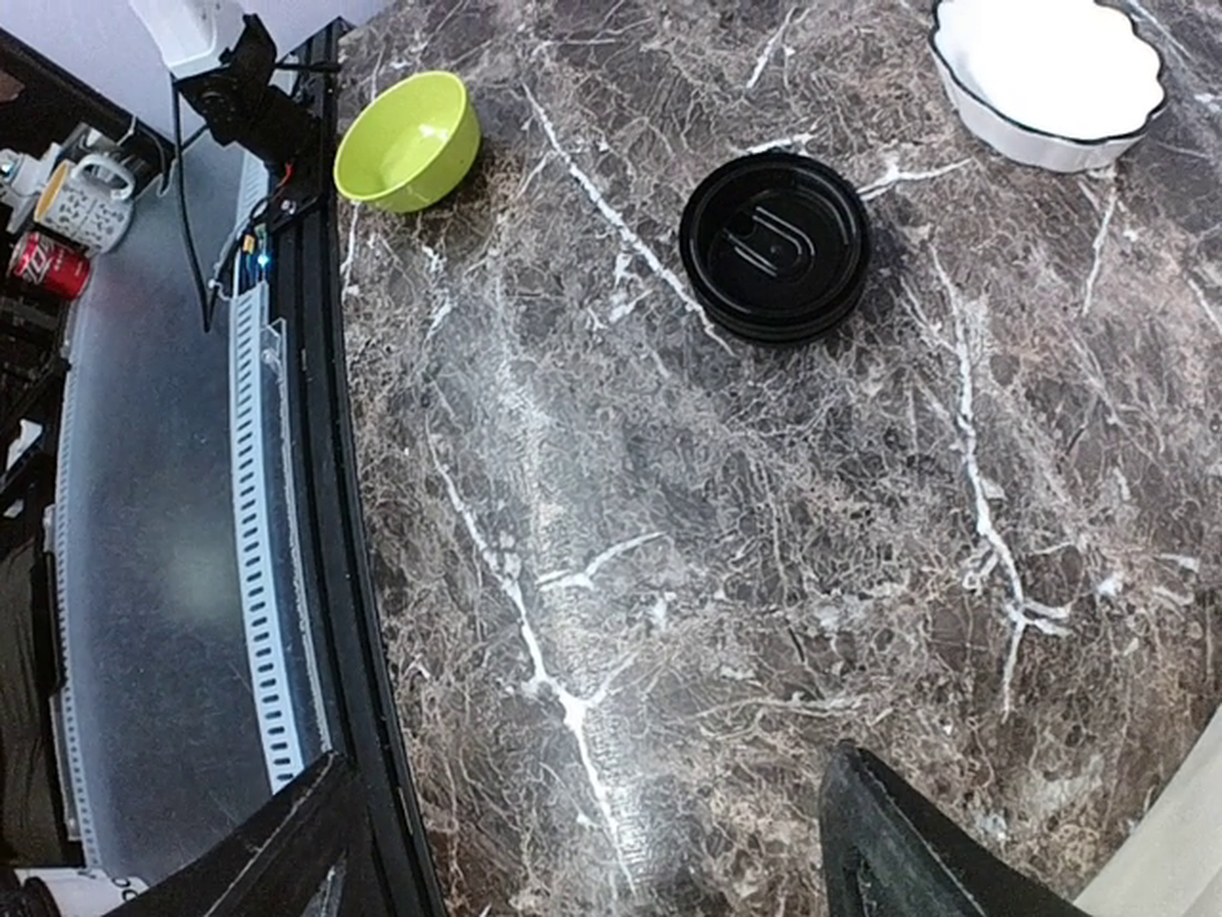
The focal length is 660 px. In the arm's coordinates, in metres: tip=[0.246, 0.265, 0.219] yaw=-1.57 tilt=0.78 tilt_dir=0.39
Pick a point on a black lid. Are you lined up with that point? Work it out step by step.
Black lid: at (774, 234)
Spot straight below the gripper: (760, 685)
Offset right in the image ≈ 0.026 m
Offset up in the image ≈ 0.207 m
Image right, in the arm's axes = (cos(yaw), sin(yaw)) = (cos(-1.57), sin(-1.57)) = (0.001, -1.000)
Image up, in the arm's axes = (-sin(yaw), cos(yaw)) = (1.000, 0.001)
Move = offset right × image right + offset up × image up = 0.026 × (0.001, -1.000) + 0.207 × (1.000, 0.001) = (0.207, -0.026) m
Target = tip + move = (0.246, 0.265) + (0.207, -0.026) = (0.453, 0.239) m
Distance to move = √(0.207² + (-0.026)²) = 0.209 m
Lined up (within 0.02 m)? 0.209 ≥ 0.02, so no
